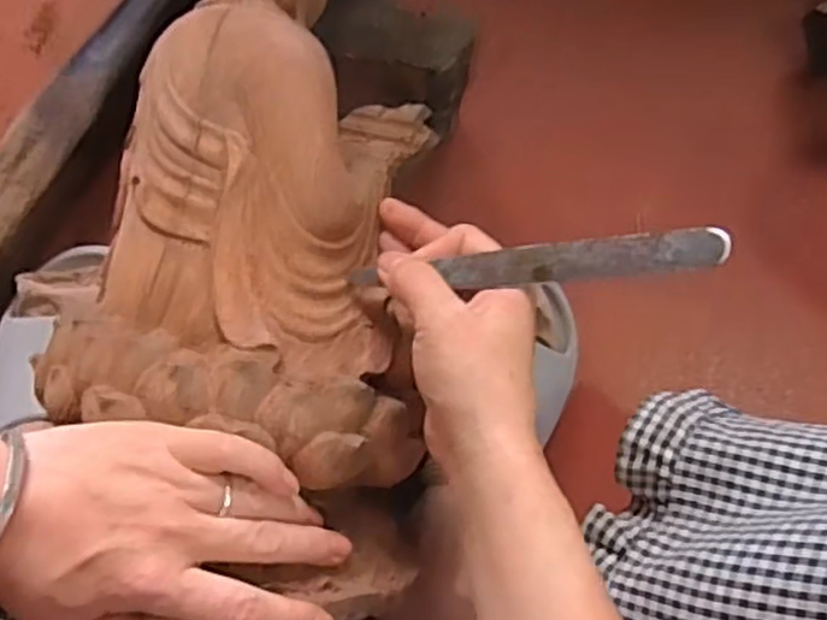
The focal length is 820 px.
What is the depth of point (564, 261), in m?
0.376
